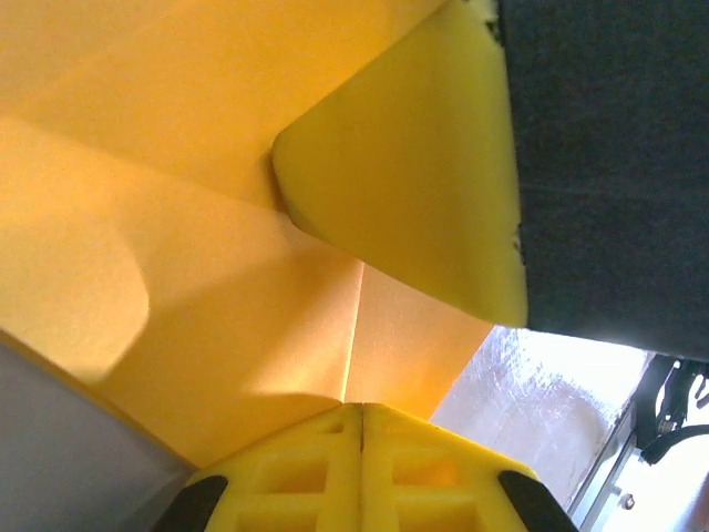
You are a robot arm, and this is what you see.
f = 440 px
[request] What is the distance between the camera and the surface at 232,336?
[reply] about 7.2 cm
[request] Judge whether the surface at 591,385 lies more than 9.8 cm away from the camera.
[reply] yep
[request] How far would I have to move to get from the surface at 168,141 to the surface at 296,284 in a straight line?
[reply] about 3.1 cm
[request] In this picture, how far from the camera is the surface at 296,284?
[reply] about 7.8 cm
